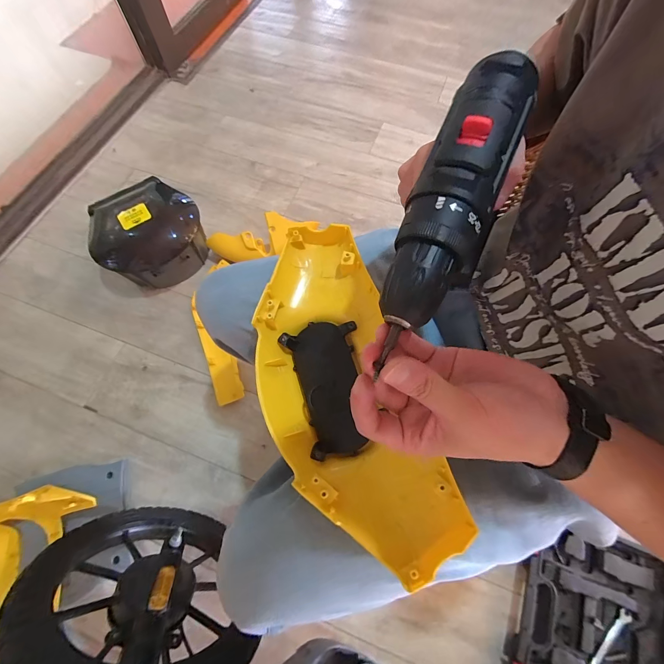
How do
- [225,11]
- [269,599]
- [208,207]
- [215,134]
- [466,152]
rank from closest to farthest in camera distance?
[466,152] → [269,599] → [208,207] → [215,134] → [225,11]

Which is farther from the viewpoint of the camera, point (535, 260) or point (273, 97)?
point (273, 97)

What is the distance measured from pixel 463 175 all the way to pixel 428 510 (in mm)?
300

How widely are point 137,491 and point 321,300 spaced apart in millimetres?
715

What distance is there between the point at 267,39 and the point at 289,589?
2.005 m

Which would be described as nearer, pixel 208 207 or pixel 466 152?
pixel 466 152

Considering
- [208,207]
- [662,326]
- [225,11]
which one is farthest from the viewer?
[225,11]

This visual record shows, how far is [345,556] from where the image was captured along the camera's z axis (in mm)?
283

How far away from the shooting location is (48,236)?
978 millimetres

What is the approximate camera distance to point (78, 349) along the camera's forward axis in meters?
0.852

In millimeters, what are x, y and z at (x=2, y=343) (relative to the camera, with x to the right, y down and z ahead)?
(-907, 33, 832)

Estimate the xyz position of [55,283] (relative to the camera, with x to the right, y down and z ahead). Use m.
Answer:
(-0.845, -0.147, 0.923)

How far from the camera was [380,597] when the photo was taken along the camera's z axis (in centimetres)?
29.1

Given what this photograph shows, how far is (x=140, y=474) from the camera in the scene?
74.8 cm

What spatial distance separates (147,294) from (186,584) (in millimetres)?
750

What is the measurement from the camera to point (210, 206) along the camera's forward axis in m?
1.035

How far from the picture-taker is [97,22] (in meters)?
1.261

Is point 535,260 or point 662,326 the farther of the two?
point 535,260

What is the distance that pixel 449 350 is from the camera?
0.233m

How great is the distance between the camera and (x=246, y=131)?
1.205 meters

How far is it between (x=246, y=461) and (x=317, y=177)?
99.6 centimetres

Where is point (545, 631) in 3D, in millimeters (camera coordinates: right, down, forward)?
(447, 627, 633)

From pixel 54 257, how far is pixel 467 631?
4.923 feet
